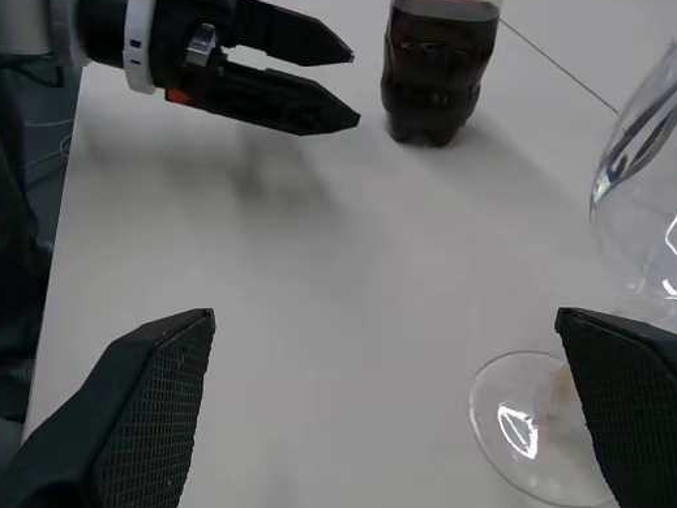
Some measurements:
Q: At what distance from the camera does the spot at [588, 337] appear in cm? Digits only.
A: 9.2
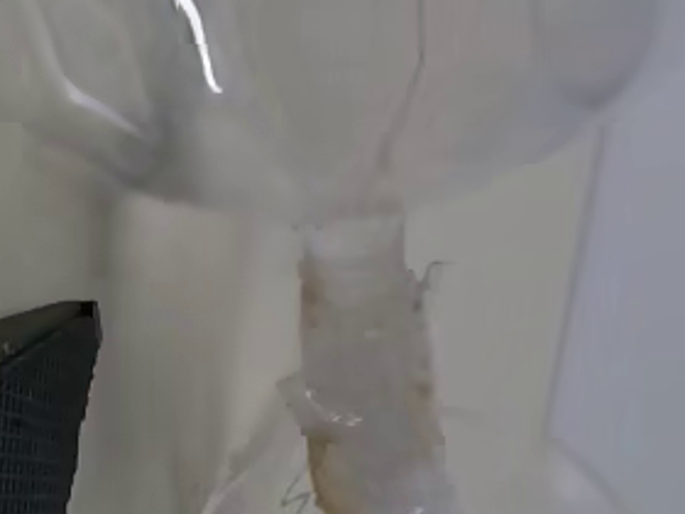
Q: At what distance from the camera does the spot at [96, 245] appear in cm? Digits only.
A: 11.0
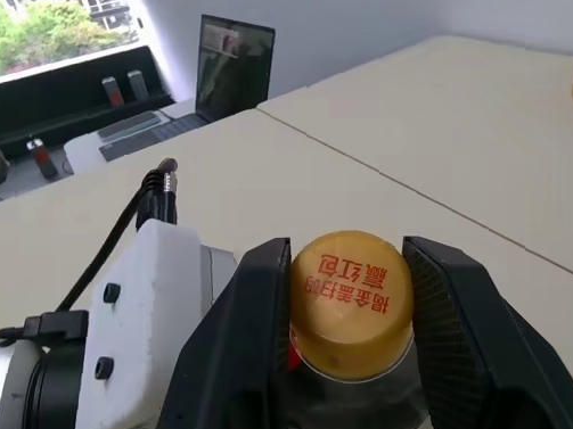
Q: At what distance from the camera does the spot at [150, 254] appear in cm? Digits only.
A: 11.9
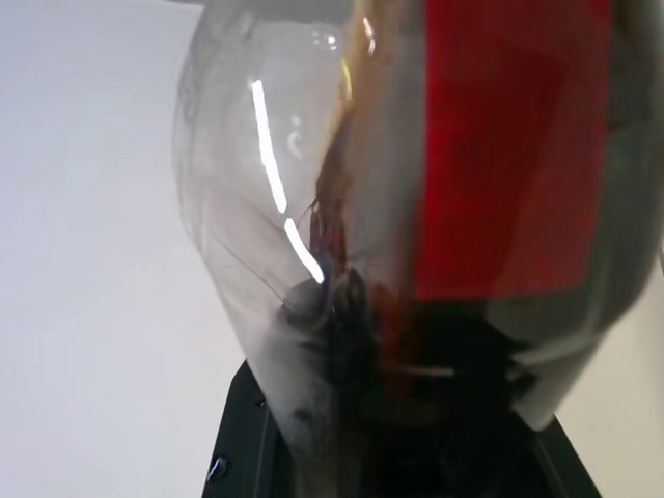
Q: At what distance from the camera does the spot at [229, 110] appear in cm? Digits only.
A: 25.2
